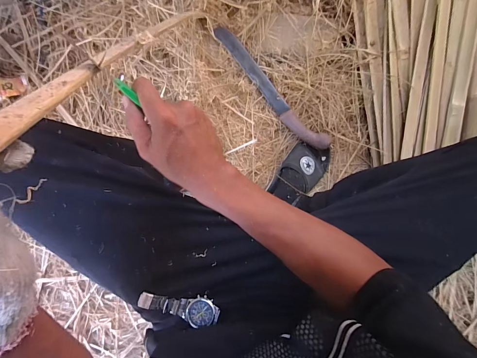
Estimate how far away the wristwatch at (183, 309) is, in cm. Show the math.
Opposite edges: (137, 306), (220, 311)
Real size: about 11.0 cm
Size in pixels = sqrt((220 - 137)^2 + (311 - 306)^2) = 83 px
Focal length: about 280 px
Depth = focal length * real size / size in pixels = 280 * 11.0 / 83 = 37.1 cm
